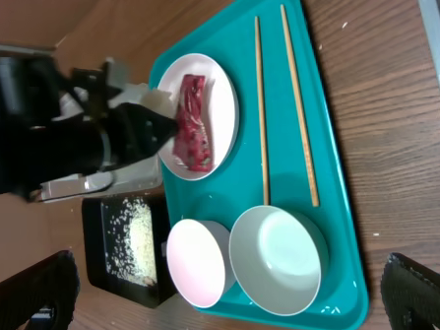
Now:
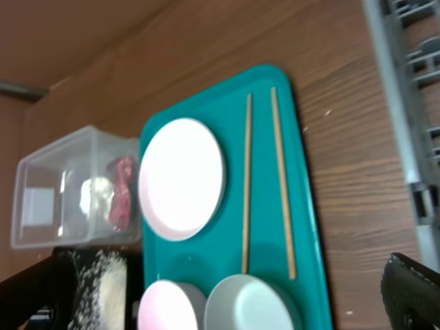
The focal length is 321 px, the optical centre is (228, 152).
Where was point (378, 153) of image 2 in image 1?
[404, 62]
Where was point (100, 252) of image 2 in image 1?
[126, 200]
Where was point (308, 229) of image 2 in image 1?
[329, 154]
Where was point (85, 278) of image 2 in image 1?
[115, 225]
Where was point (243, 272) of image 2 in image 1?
[265, 204]
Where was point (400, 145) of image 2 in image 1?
[430, 38]
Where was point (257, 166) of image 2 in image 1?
[271, 95]
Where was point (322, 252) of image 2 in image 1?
[345, 177]
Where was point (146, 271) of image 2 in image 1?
[170, 213]
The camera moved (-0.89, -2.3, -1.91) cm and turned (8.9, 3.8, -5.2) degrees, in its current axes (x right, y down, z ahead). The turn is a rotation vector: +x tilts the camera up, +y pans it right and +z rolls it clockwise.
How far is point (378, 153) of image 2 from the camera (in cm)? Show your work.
Match in image 1: (404, 62)
Lens distortion: small
With the camera's turn undone = (404, 62) rotated by (-8.9, -3.8, 5.2) degrees = (378, 130)
Parallax in y = 130 - 153 = -23 px
Pixels from centre = 130 - 152 = -22 px
Depth = (focal length * move down - pixels from centre * move ahead) / parallax = (321 * (-2.3) - (-22) * (-1.91)) / (-23) = (-738.3 - 42.02) / (-23) = -780.32 / (-23) = 33.9 cm
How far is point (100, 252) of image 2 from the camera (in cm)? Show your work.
Match in image 1: (126, 200)
Lens distortion: small
With the camera's turn undone = (126, 200) rotated by (-8.9, -3.8, 5.2) degrees = (91, 243)
Parallax in x = 91 - 100 = -9 px, too small to triangulate
Depth by eye ≈ 62.1 cm
